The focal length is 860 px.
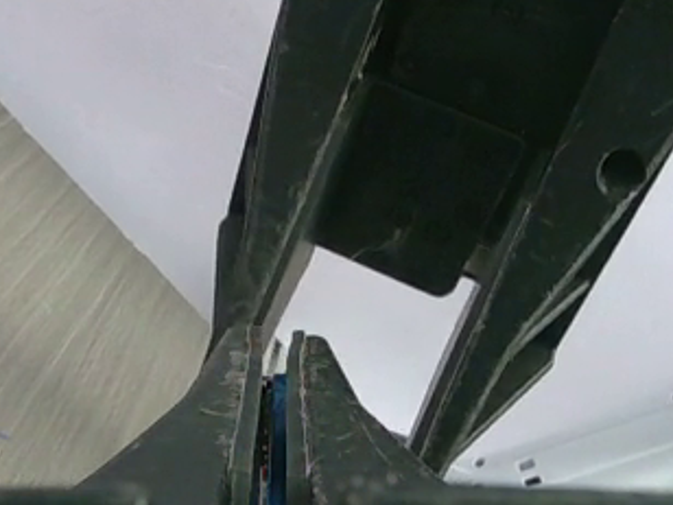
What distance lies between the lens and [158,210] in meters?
0.734

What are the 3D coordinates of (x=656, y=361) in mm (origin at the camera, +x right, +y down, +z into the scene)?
(277, 95, 761)

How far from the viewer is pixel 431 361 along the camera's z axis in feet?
2.620

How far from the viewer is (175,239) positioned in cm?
74.4

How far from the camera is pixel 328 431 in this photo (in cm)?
9.7

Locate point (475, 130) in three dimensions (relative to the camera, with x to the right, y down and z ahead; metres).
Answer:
(0.029, -0.026, 0.182)

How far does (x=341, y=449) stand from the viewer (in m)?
0.091

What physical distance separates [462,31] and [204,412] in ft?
0.333

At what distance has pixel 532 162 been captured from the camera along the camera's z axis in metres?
0.183

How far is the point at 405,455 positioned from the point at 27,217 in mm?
554

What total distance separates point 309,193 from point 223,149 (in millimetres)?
561

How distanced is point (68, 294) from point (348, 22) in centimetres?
47.0

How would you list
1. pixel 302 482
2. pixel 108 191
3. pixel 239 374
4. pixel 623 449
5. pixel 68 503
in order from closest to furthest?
pixel 68 503 < pixel 302 482 < pixel 239 374 < pixel 623 449 < pixel 108 191

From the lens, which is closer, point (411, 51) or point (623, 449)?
point (411, 51)

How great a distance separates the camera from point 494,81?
17.5 cm

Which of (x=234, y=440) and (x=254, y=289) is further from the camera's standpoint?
(x=254, y=289)

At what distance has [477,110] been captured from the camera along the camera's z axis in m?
0.179

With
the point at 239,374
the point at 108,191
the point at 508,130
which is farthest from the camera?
the point at 108,191

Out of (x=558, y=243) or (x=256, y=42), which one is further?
(x=256, y=42)

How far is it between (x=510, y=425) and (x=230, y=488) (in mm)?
749

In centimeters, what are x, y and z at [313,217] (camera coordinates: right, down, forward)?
(-0.5, -0.7, 17.2)

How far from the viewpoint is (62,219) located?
0.628 m

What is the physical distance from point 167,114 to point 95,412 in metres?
0.270
